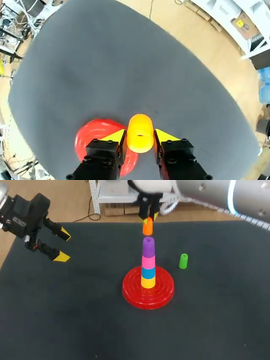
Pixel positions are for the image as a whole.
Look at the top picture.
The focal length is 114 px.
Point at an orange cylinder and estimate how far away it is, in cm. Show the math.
Pixel: (140, 132)
Opposite edges: (127, 133), (154, 133)
Size in pixels = 154 - 127 = 27 px
Physical size ~ 2.6 cm
Depth = focal length * physical size / size in pixels = 114 * 2.6 / 27 = 11.0 cm
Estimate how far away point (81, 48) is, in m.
0.28
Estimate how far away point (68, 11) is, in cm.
28.0
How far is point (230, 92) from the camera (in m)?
1.03
